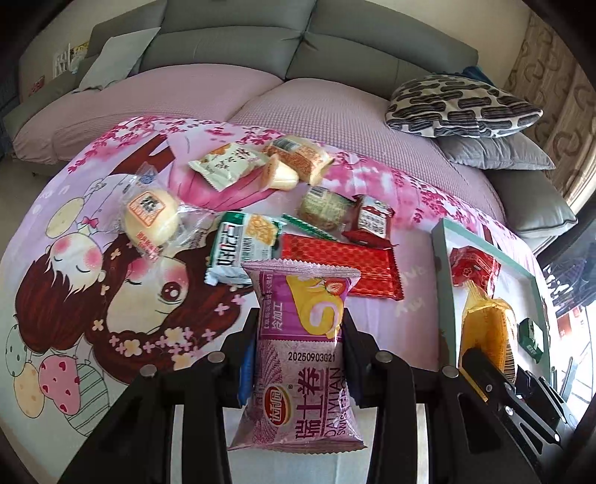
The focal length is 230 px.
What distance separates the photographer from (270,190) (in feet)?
0.88

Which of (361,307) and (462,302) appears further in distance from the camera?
(462,302)

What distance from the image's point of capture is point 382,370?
0.07 m

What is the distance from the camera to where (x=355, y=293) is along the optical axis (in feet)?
0.66

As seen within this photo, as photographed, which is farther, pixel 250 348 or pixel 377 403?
pixel 250 348

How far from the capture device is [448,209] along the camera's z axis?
32.5cm

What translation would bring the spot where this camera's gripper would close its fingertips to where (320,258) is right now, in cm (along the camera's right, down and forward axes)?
(2.2, -3.3, 8.3)

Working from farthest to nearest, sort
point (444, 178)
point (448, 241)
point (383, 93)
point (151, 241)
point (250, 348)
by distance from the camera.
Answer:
point (383, 93)
point (444, 178)
point (448, 241)
point (151, 241)
point (250, 348)

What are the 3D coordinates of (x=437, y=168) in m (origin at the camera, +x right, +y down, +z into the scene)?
(0.306, -0.192, 0.406)

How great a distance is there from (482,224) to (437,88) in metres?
0.37

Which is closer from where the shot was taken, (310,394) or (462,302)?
(310,394)

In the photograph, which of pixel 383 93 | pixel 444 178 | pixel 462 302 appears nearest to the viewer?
pixel 462 302

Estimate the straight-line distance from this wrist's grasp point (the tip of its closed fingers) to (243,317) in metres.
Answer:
0.07

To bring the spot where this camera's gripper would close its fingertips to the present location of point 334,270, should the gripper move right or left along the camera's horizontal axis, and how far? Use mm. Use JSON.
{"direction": "right", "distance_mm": 19}

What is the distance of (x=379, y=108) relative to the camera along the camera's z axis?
1.687 feet

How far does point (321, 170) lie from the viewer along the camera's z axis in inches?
10.65

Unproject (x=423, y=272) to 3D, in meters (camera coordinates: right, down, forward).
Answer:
(0.151, 0.019, 0.242)

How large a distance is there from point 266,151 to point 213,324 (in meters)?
0.23

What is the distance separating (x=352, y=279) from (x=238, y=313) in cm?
10.6

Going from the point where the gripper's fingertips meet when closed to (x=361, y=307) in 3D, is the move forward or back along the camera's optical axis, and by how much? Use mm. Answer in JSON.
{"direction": "forward", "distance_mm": 72}

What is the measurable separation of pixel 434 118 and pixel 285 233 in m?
0.47

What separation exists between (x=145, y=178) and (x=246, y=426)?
21.9cm

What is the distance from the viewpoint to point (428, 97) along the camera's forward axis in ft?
1.26

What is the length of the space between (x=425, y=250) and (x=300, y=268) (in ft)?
0.74

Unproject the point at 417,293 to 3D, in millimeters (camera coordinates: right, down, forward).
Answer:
(132, 41, 224)

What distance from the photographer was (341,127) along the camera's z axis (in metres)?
0.40

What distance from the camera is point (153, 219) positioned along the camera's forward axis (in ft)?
0.55
